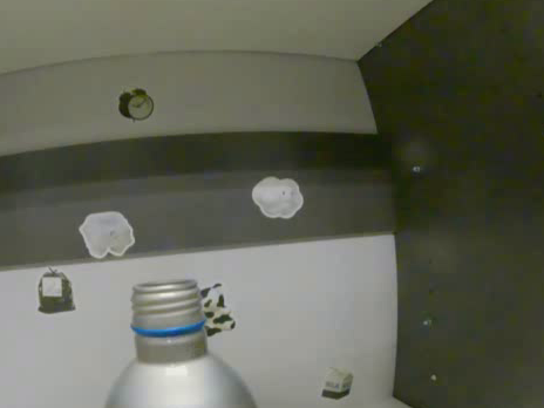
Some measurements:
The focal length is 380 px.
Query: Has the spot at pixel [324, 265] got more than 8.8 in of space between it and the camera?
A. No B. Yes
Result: B. Yes
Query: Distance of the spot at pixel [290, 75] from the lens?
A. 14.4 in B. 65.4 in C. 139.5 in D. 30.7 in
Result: A. 14.4 in
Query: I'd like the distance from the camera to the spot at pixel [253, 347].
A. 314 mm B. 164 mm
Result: A. 314 mm
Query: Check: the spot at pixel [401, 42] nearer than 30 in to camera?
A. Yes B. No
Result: A. Yes
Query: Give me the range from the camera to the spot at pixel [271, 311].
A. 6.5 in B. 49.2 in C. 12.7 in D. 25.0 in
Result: C. 12.7 in
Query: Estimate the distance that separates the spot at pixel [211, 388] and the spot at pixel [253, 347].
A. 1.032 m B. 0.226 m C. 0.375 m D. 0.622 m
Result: B. 0.226 m
